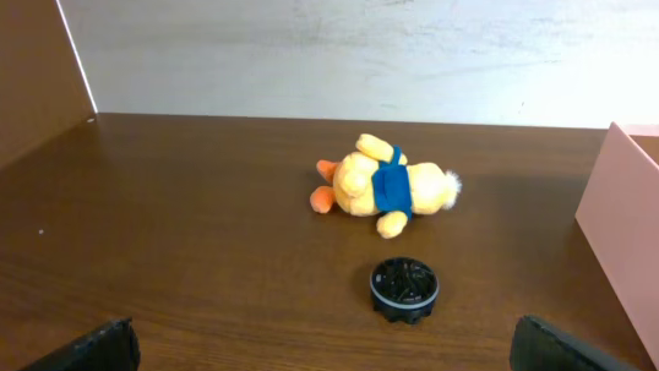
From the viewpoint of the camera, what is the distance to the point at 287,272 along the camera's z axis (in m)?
0.346

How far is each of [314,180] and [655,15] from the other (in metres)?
0.455

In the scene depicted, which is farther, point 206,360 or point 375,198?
point 375,198

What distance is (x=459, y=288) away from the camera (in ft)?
1.063

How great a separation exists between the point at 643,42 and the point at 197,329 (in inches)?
23.79

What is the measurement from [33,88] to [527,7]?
68.7 centimetres

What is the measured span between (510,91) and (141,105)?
0.582 metres

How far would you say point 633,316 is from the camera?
287mm

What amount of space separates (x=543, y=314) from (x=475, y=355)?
0.230ft

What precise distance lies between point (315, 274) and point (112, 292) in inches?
6.85

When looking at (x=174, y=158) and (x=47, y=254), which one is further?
(x=174, y=158)

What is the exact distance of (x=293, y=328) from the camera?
29.5 cm

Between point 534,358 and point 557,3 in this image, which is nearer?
point 534,358

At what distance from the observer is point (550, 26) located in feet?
1.659

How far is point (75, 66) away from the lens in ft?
2.131

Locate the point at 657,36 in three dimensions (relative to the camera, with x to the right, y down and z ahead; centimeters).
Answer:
(40.3, -18.4, 49.3)

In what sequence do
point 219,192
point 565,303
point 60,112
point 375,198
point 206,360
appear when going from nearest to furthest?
point 206,360 < point 565,303 < point 375,198 < point 219,192 < point 60,112

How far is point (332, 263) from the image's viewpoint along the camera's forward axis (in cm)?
35.3

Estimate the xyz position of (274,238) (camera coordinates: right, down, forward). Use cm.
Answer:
(-5.3, 5.1, 38.6)

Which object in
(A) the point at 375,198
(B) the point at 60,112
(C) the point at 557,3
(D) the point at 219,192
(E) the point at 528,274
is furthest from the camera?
(B) the point at 60,112

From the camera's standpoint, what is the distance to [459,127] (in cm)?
58.3

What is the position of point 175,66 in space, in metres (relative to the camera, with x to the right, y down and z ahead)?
(-0.241, -0.186, 0.626)

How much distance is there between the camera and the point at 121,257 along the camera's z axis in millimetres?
370
